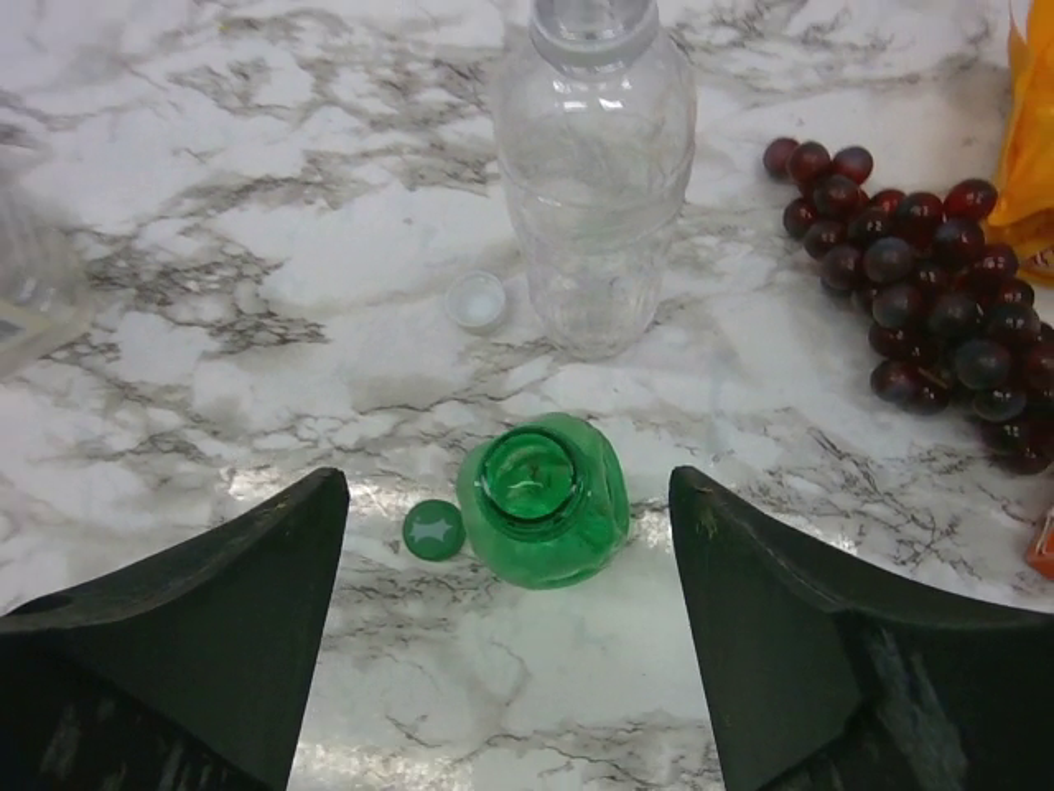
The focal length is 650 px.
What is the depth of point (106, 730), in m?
0.065
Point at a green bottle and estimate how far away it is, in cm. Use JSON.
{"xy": [544, 501], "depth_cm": 17.0}
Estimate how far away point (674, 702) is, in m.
0.293
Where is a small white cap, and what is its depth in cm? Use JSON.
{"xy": [473, 297], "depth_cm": 34.7}
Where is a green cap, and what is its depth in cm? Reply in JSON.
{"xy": [433, 531], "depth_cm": 30.9}
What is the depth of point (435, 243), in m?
0.362
